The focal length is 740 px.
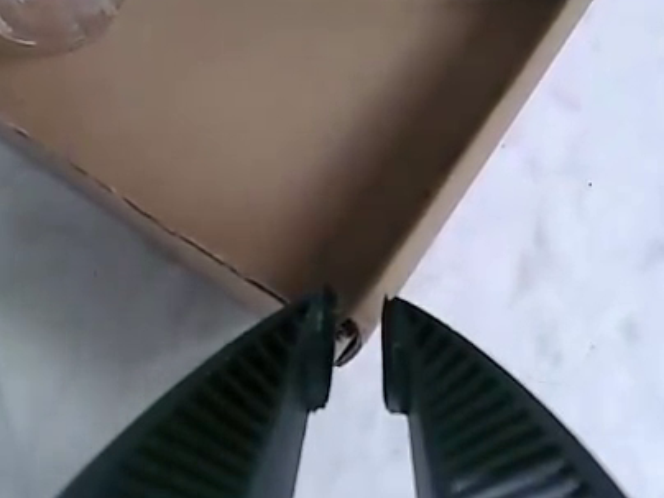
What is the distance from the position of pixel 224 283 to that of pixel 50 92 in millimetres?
71

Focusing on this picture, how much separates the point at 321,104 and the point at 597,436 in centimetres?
11.8

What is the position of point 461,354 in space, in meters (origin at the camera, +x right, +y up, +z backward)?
(0.021, -0.017, -0.122)

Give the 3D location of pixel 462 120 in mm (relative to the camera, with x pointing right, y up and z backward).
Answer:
(38, 37, -211)

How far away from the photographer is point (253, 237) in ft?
0.652

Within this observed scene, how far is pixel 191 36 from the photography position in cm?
21.3

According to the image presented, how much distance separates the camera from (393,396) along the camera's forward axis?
12.7 cm

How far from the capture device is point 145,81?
0.209m

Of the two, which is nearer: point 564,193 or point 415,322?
point 415,322

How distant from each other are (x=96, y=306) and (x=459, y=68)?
120mm

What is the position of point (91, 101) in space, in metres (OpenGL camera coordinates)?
(-0.065, 0.040, -0.206)

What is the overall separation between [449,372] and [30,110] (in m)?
0.143

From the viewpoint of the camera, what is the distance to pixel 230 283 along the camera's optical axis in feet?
0.629

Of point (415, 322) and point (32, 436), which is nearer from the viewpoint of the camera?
point (415, 322)

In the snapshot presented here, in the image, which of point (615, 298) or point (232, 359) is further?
point (615, 298)

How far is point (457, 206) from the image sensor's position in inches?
8.09

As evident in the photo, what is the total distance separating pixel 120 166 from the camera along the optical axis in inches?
7.95

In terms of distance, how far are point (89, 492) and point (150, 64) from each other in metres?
0.143

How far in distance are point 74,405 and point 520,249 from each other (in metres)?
0.122

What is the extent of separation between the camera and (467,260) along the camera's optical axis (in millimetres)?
202

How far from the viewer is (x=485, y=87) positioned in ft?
0.704
